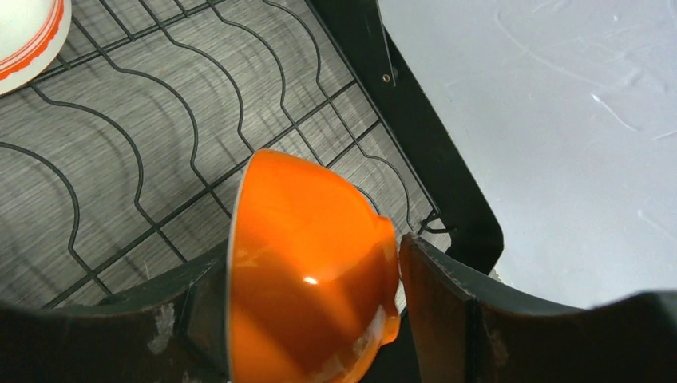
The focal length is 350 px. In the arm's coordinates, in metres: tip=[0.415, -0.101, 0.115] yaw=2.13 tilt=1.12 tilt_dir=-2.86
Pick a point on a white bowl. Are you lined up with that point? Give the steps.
White bowl: at (33, 19)
Where the gripper would land, going straight down: (327, 237)
Offset right in the picture ≈ -0.118 m
Offset up in the picture ≈ 0.092 m
Picture right, in the arm's axes = (cos(yaw), sin(yaw)) = (cos(2.13), sin(2.13)) = (-0.531, 0.848)
Picture up, in the arm's axes = (-sin(yaw), cos(yaw)) = (-0.848, -0.531)
Move = offset right * picture right + offset up * picture up = -0.118 * (-0.531, 0.848) + 0.092 * (-0.848, -0.531) = (-0.015, -0.149) m
Target = tip + move = (0.415, -0.101) + (-0.015, -0.149) = (0.400, -0.250) m
Length of the move = sqrt((-0.015)^2 + (-0.149)^2) = 0.150 m
Lined up (within 0.02 m)? 0.150 >= 0.02, so no
